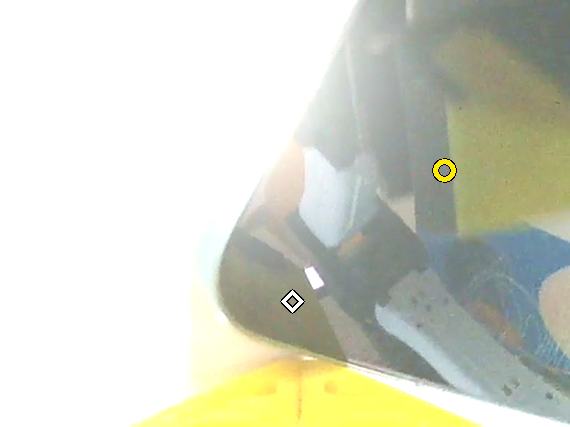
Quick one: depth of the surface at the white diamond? 80 mm
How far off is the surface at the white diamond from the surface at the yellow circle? 31 mm
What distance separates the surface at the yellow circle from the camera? 86 mm
